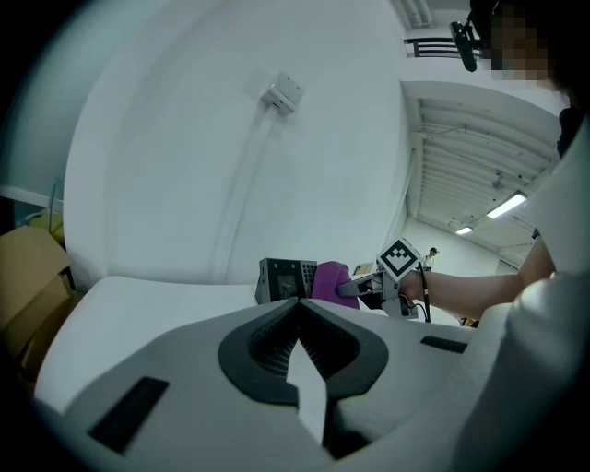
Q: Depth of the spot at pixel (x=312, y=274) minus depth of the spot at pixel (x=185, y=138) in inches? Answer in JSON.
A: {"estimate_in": 5.9}
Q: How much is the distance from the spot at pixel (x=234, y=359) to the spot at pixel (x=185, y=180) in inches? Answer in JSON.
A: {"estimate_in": 12.1}
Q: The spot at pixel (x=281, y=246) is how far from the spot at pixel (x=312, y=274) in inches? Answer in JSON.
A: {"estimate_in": 6.3}
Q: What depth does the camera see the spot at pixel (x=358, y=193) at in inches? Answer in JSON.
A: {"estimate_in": 27.2}
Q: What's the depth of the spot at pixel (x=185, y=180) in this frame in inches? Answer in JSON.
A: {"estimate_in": 8.8}
